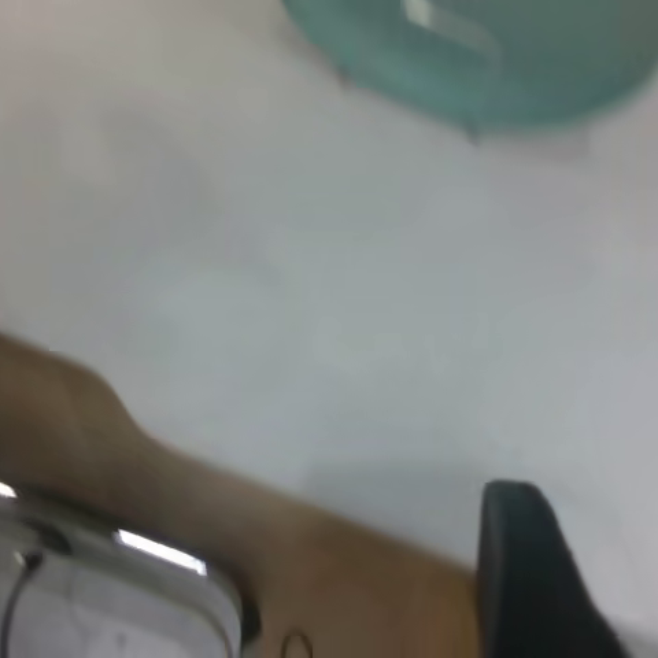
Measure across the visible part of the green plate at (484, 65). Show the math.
Physical span ≈ 17.5 cm
Edges: (336, 65), (657, 65)
Apparent span = 657 − 336 = 321 px
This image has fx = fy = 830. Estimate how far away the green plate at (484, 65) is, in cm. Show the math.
Depth = focal length × physical span ÷ apparent span = 830 × 17.5 ÷ 321 = 45.2 cm
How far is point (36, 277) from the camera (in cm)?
46.9
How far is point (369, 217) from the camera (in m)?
0.481
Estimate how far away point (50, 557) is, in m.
0.415
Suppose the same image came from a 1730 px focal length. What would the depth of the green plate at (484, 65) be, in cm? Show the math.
Depth = focal length × physical span ÷ apparent span = 1730 × 17.5 ÷ 321 = 94.3 cm
